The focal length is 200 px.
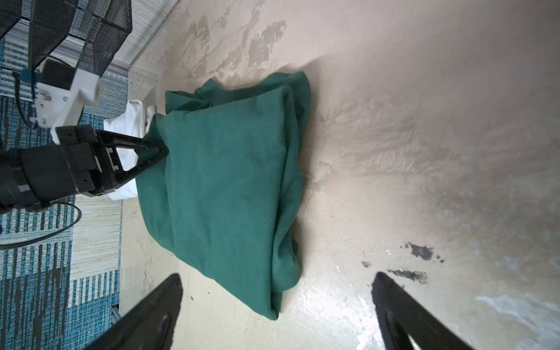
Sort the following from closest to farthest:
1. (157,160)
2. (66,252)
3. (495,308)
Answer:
(495,308)
(157,160)
(66,252)

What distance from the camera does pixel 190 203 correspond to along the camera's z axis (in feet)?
0.797

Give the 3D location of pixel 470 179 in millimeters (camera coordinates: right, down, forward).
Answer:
(119, 4, 120)

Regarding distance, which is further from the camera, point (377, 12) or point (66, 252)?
point (66, 252)

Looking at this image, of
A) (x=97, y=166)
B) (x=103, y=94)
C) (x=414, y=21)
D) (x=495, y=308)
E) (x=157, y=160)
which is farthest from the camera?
(x=103, y=94)

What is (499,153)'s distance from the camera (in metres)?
0.113

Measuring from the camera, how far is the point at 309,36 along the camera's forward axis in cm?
19.9

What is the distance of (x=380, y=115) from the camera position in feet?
0.504

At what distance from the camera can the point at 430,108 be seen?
13.4 centimetres

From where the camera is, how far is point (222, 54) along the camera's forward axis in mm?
297

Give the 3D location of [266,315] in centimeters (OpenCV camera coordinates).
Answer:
(-1.0, 13.4, 19.7)

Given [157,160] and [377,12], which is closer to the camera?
[377,12]

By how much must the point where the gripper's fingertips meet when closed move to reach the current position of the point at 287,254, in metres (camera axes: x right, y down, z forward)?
(0.011, 0.020, 0.086)

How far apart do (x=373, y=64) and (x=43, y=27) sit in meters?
0.729

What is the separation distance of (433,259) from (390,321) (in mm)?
73

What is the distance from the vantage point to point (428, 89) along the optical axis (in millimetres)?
135

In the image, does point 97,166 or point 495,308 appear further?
point 97,166

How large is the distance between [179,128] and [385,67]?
0.225m

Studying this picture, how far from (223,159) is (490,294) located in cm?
21.5

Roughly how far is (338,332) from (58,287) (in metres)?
0.785

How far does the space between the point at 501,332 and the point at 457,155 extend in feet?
0.314

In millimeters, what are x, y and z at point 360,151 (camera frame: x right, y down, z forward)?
(69, -16, 162)

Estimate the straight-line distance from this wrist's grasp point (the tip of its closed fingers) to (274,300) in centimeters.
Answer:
12.9

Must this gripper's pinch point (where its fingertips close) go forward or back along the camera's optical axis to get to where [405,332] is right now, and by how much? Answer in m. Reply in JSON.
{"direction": "back", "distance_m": 0.018}

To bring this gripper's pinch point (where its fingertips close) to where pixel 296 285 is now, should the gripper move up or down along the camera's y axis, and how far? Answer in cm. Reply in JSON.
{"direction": "down", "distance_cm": 5.4}

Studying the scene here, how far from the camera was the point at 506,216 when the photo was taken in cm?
11.0

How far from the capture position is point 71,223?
57.1cm
